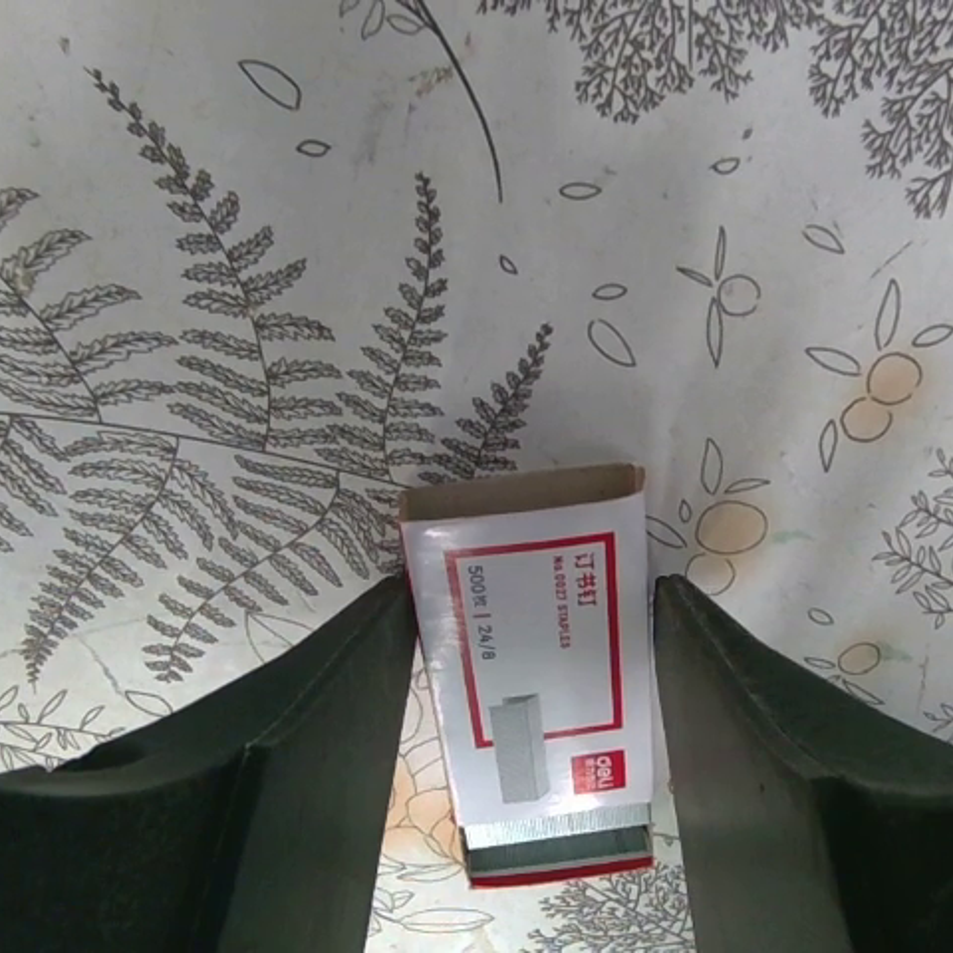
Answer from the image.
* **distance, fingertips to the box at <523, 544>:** 1.6 cm.
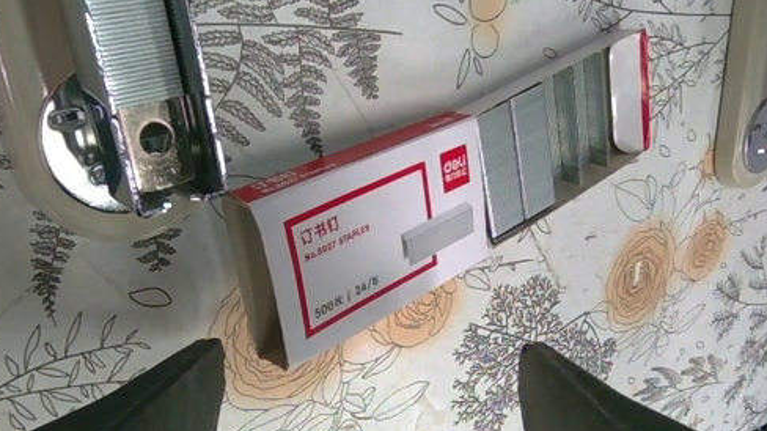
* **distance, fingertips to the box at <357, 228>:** 2.8 cm.
